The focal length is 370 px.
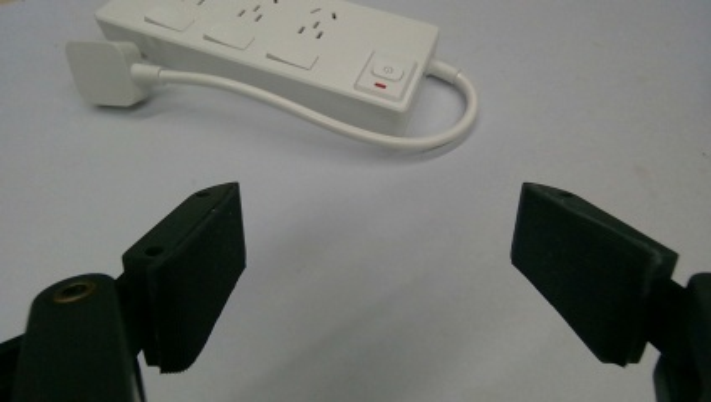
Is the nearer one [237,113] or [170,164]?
[170,164]

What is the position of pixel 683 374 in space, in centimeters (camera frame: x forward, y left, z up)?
(6.3, -5.7, -3.0)

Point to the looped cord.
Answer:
(411, 143)

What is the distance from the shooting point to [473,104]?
230 millimetres

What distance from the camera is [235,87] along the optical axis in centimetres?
20.2

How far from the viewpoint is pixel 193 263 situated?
76 mm

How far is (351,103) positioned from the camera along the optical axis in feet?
0.697

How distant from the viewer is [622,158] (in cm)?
22.3

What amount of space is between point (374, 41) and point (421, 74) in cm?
4.0

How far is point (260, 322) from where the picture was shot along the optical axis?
6.50 inches

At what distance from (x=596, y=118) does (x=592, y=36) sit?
0.095 m

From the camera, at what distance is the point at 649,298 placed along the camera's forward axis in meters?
0.069

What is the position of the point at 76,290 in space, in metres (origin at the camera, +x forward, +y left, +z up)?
(0.066, 0.051, -0.016)

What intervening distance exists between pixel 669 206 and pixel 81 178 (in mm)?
332

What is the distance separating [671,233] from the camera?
0.198 metres

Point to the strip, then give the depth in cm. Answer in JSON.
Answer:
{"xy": [277, 41], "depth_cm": 23.0}

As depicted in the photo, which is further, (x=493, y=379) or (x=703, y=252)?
(x=703, y=252)

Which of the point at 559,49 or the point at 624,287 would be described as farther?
the point at 559,49

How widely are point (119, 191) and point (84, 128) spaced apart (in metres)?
0.057
